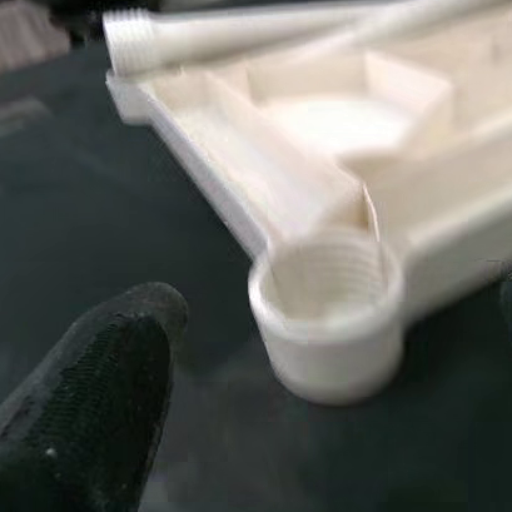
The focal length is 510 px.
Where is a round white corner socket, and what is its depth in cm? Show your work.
Pixel: (326, 291)
Opposite edges: (309, 237), (364, 398)
Size in the image = √((364 - 309)² + (398 - 237)²) = 170 px
Real size ≈ 6.3 cm
Depth = focal length · real size / size in the image = 510 · 6.3 / 170 = 18.9 cm
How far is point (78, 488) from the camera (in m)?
0.06
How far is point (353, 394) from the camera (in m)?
0.19
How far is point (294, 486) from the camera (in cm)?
17.2
